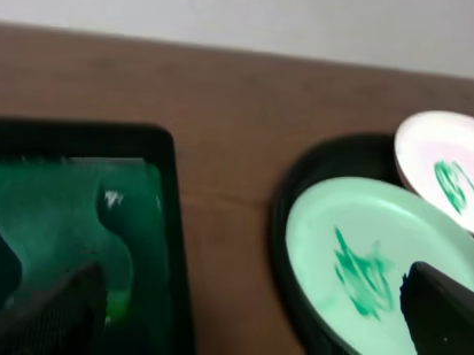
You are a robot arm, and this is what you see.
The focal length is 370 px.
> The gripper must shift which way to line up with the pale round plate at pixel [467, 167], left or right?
From what I can see, right.
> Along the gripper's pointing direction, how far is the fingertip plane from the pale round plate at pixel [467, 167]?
I'd say 30.7 centimeters.
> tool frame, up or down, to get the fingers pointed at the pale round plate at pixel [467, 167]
You'd move down.
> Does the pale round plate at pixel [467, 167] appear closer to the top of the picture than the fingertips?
Yes.
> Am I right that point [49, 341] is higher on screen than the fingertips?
No.
